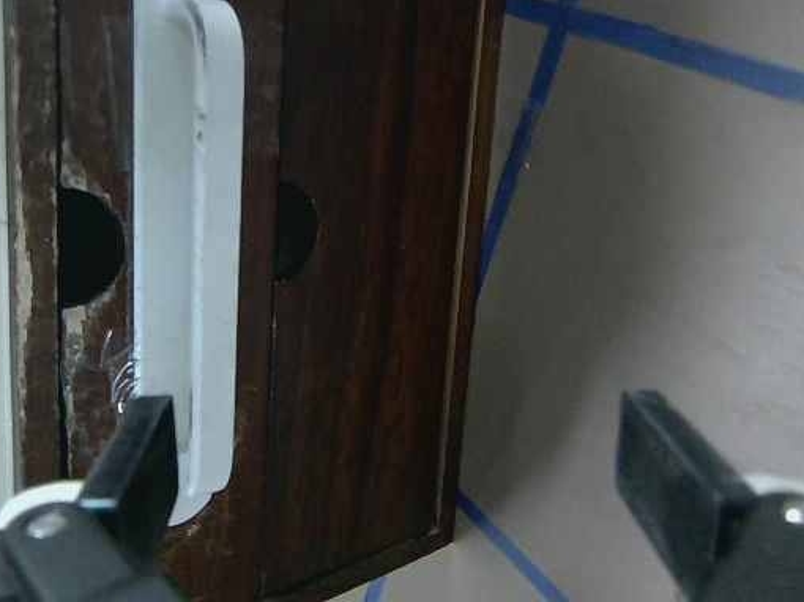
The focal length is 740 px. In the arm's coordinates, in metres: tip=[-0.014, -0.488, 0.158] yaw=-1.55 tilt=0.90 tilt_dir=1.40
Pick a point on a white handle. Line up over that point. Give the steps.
White handle: pixel (188, 33)
Going straight down, the gripper lands at: (739, 313)
Gap right in the picture ≈ -0.095 m
Gap up in the picture ≈ 0.093 m
Picture right, in the arm's axes = (cos(yaw), sin(yaw)) = (cos(-1.55), sin(-1.55)) = (0.021, -1.000)
Picture up, in the arm's axes = (-sin(yaw), cos(yaw)) = (1.000, 0.021)
Move = gap right · picture right + gap up · picture up = -0.095 · (0.021, -1.000) + 0.093 · (1.000, 0.021) = (0.091, 0.097) m
Target = tip + move = (-0.014, -0.488) + (0.091, 0.097) = (0.077, -0.391) m
Length of the move = √(0.091² + 0.097²) = 0.133 m
Lined up before moving (within 0.02 m)? 0.133 ≥ 0.02, so no
